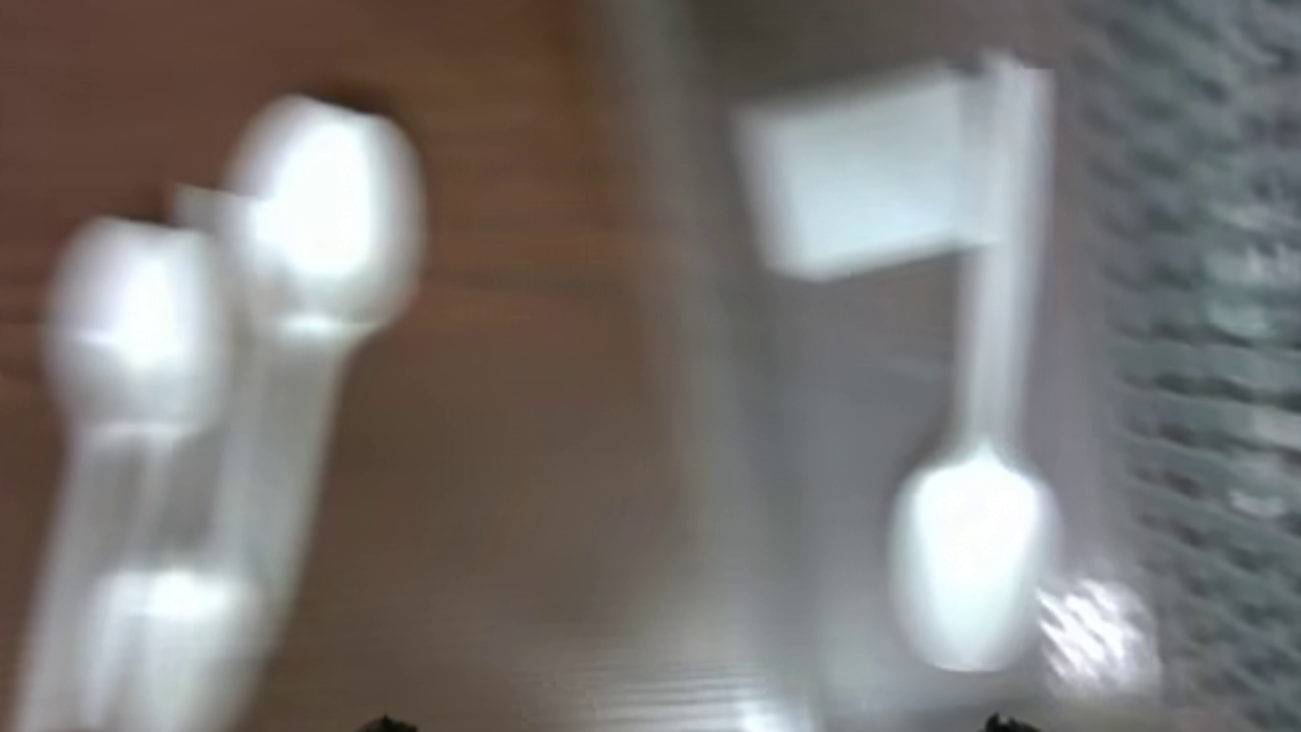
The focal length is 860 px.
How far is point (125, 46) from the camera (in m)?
0.241
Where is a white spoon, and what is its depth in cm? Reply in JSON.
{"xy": [973, 510], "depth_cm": 25.9}
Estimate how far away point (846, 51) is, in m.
0.236
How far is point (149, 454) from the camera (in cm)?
26.1
